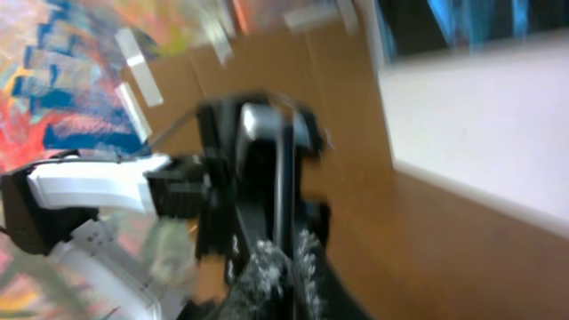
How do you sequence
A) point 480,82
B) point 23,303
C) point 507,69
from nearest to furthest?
point 507,69, point 480,82, point 23,303

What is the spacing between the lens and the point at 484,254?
1.954ft

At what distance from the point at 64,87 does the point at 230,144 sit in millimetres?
839

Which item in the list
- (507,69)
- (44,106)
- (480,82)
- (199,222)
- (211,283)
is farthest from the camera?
(44,106)

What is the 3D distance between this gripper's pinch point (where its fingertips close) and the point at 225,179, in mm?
197

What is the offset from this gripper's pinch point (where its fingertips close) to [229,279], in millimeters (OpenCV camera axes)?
(-36, 51, 108)

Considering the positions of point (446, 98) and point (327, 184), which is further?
point (327, 184)

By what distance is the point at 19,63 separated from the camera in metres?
0.794

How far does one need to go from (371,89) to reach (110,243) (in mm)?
946

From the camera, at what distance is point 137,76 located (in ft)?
2.861

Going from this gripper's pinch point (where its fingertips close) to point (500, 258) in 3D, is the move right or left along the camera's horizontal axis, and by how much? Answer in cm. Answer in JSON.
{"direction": "right", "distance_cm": 44.2}

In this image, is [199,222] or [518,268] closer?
[199,222]

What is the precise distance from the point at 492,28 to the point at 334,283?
0.821 metres

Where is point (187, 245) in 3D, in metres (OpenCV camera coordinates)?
(-0.345, 0.318, 1.047)

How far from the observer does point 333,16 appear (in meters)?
0.969

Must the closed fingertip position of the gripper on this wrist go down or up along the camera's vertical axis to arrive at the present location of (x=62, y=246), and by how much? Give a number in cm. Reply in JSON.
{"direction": "down", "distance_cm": 8.3}

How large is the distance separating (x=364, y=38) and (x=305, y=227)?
3.235ft

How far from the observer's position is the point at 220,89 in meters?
0.936

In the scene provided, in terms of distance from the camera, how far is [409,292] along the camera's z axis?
0.565 m

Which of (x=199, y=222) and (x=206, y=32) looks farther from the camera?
(x=206, y=32)

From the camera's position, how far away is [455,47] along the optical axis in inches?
29.95

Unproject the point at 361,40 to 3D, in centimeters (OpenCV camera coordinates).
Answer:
(28.1, -41.7, 101.4)

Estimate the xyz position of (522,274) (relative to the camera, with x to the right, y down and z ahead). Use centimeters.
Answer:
(44.6, 21.5, 53.0)

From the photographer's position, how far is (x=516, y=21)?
0.602m

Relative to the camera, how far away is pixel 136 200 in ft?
1.014

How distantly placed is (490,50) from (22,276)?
1.510m

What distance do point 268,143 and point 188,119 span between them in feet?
2.692
